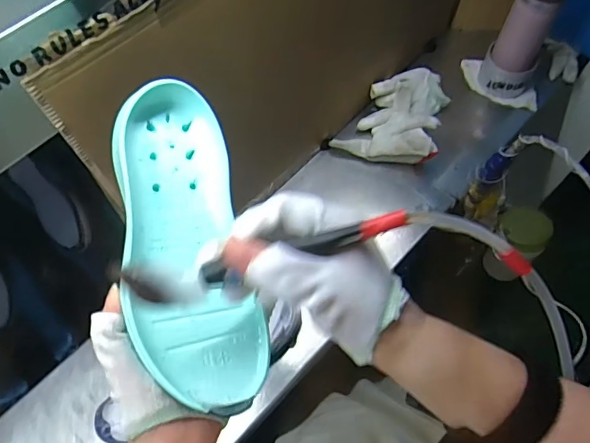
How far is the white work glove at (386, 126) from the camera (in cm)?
75.3
